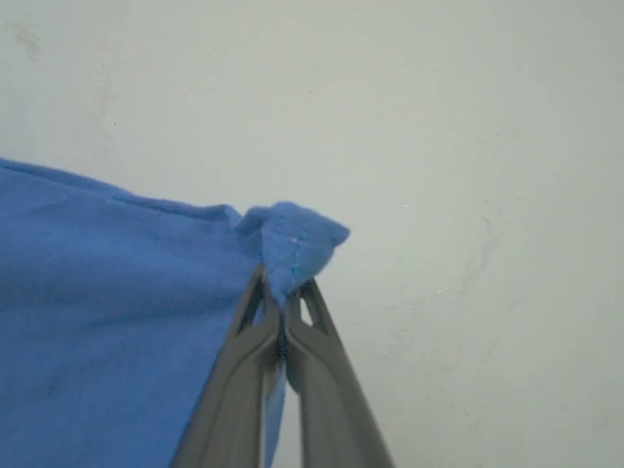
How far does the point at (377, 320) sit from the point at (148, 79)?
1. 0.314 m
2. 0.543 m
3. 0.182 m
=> 3
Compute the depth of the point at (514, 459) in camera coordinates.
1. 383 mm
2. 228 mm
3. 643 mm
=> 2
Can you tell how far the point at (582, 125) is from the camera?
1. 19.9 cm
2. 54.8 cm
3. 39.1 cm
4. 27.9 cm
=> 1
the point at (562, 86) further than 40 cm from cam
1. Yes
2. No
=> 2
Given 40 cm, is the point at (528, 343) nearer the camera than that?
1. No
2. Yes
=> 2
